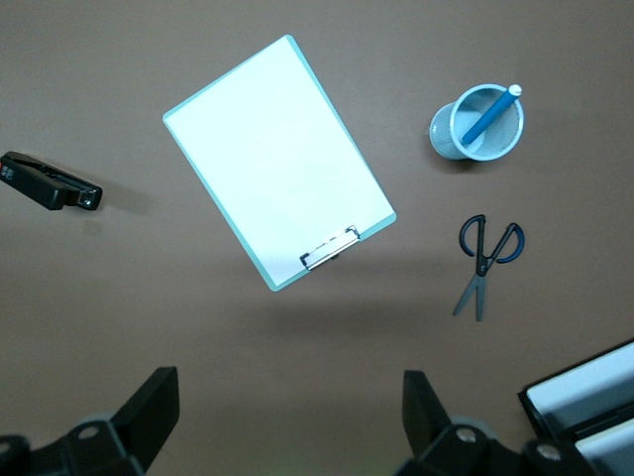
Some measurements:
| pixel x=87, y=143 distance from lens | 0.57 meters |
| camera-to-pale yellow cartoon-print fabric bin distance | not in this picture |
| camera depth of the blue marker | 0.47 meters |
